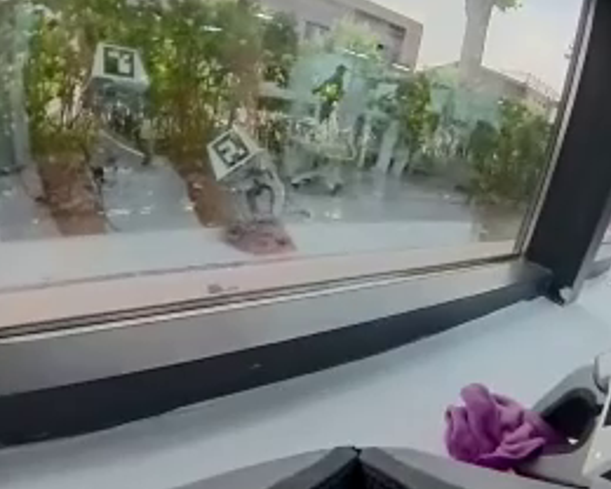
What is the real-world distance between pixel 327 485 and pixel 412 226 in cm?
44.9

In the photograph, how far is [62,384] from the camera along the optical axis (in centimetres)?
22.8

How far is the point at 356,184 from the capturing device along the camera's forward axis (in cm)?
42.4

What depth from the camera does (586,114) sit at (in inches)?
20.39

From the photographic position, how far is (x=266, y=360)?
0.316m

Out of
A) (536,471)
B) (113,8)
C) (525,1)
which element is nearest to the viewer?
(536,471)

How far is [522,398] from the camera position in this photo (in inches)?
13.62

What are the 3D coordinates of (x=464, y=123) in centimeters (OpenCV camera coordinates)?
(22.3, -17.8, 46.9)

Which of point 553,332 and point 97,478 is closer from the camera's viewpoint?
point 97,478

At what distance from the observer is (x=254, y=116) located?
13.46 inches

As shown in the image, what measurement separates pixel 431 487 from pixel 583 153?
69.8 cm

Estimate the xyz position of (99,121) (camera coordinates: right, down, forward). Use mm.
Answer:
(-176, -106, 281)

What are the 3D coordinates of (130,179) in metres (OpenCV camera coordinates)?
(-0.158, -0.060, 0.309)

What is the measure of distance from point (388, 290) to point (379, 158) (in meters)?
0.166

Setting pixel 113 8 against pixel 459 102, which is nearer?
pixel 113 8

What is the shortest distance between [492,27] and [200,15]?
15.47 inches

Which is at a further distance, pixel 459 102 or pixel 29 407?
pixel 459 102

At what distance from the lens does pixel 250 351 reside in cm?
30.4

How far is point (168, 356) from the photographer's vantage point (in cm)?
27.6

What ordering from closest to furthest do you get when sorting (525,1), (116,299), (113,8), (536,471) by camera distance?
(536,471)
(113,8)
(116,299)
(525,1)

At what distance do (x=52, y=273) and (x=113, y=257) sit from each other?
2.31 inches

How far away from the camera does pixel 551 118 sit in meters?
0.561
